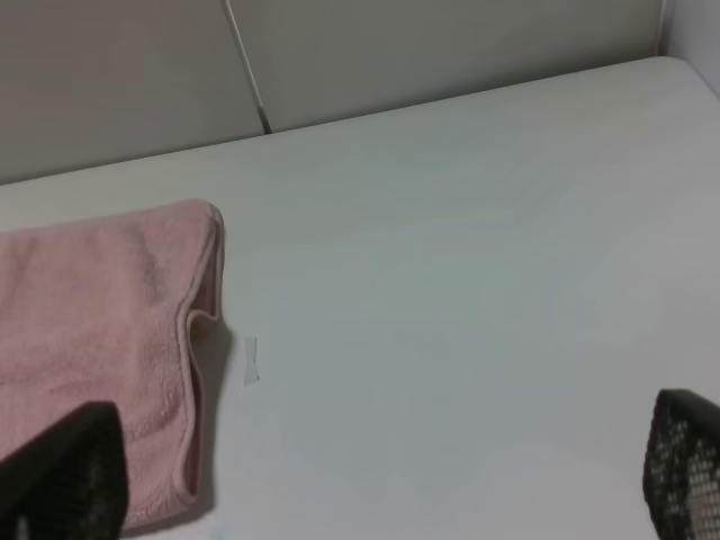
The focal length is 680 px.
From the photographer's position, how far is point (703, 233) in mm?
506

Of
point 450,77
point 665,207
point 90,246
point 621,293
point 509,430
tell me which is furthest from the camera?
point 450,77

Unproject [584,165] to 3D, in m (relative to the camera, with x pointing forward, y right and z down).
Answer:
(0.579, 0.187, -0.089)

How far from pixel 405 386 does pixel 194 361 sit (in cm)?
14.5

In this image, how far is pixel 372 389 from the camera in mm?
454

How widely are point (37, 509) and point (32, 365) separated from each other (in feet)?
1.53

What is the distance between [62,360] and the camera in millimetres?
500

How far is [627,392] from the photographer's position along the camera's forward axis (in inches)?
16.72

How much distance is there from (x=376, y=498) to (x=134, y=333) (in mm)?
208

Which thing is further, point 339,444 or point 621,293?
point 621,293

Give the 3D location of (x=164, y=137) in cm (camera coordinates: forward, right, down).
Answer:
(68.5, -19.6, -13.3)

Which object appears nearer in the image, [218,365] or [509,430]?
[509,430]

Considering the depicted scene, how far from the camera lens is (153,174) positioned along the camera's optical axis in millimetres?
671

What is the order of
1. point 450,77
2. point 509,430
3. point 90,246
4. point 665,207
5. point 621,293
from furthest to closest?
point 450,77
point 90,246
point 665,207
point 621,293
point 509,430

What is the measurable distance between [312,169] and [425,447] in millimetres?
308

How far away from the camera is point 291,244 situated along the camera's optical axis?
0.57 metres

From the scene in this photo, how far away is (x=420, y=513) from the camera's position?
391mm

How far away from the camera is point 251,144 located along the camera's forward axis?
2.230 feet

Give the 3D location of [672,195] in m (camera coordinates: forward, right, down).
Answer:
(0.539, 0.242, -0.060)

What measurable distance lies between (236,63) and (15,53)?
7.48 inches

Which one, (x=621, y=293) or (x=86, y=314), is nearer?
(x=621, y=293)

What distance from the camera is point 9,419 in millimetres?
475

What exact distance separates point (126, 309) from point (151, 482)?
14.8 cm
